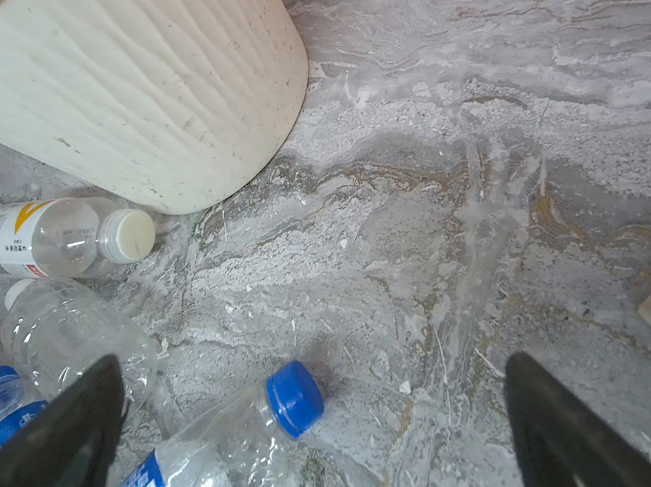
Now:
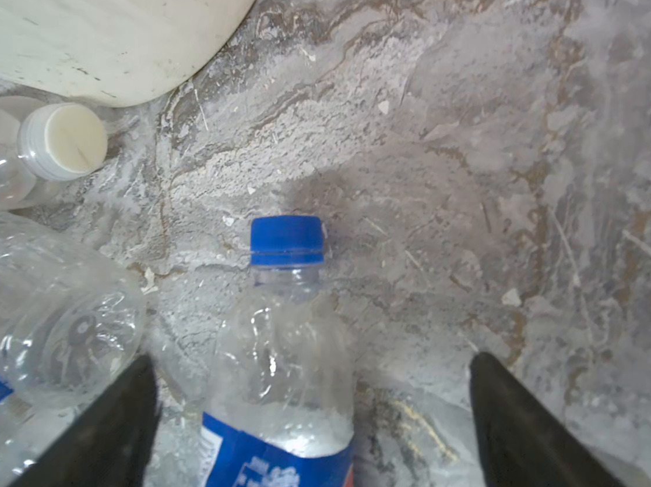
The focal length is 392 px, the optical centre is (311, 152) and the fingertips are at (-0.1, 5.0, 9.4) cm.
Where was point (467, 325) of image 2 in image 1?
[376, 405]
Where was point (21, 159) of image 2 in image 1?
[97, 242]
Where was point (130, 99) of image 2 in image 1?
[177, 210]
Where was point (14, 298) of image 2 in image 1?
[75, 342]
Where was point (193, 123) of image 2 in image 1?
[217, 233]
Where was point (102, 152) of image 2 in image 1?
[149, 246]
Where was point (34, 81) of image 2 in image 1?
[120, 192]
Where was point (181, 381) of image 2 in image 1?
[172, 432]
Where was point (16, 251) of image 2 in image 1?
[80, 309]
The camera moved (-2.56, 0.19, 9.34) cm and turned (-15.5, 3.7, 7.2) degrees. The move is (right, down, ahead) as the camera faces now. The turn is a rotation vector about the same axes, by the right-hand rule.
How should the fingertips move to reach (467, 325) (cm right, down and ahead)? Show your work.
In image 1: (376, 405)
Lens distortion: small
Corrected for the turn = (376, 405) rotated by (15.5, -3.7, -7.2) degrees = (365, 266)
Shift in x = 365 - 467 = -102 px
Pixels from centre = 365 - 311 = 54 px
Depth = (focal length * move right - pixels from centre * move ahead) / shift = (392 * (-2.56) - 54 * 9.34) / (-102) = (-1003.52 - 504.36) / (-102) = -1507.88 / (-102) = 14.8 cm
Right of the camera ≈ 5.9 cm
Down from the camera ≈ 6.1 cm
Offset = (right, down, depth) - fingertips = (5.9, 6.1, 14.8) - (-0.1, 5.0, 9.4) = (6.0, 1.1, 5.4) cm
If I closed now, would that point be between the fingertips? no
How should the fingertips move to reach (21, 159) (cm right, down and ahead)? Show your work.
In image 1: (97, 242)
Lens distortion: small
Corrected for the turn = (97, 242) rotated by (15.5, -3.7, -7.2) degrees = (78, 164)
Shift in x = 78 - 21 = 57 px
Pixels from centre = 78 - 311 = -233 px
Depth = (focal length * move right - pixels from centre * move ahead) / shift = (392 * (-2.56) - (-233) * 9.34) / 57 = (-1003.52 - (-2176.22)) / 57 = 1172.7 / 57 = 20.6 cm
Right of the camera = (x - centre x) * depth / focal length = (21 - 311) * 20.6 / 392 = -15.2 cm
Down from the camera = (y - centre y) * depth / focal length = (159 - 152) * 20.6 / 392 = 0.4 cm
Offset = (right, down, depth) - fingertips = (-15.2, 0.4, 20.6) - (-0.1, 5.0, 9.4) = (-15.1, -4.6, 11.2) cm
If I closed now, would that point be between the fingertips? no
